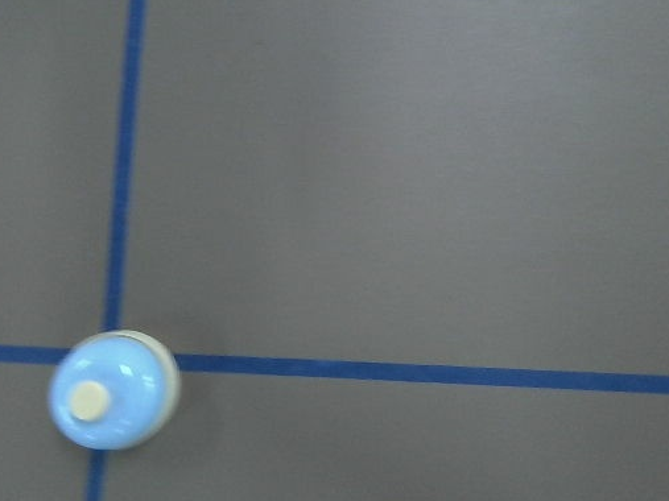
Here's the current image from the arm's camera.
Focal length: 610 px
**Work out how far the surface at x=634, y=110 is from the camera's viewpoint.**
Depth: 33.9cm.

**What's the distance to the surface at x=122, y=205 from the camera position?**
Approximately 34.6cm.

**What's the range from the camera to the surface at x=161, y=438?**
34.0cm or so.

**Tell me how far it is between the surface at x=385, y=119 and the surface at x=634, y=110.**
Around 13.6cm, point to point.

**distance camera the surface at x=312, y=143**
Depth: 34.4cm.

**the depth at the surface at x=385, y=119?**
It's roughly 34.3cm from the lens.

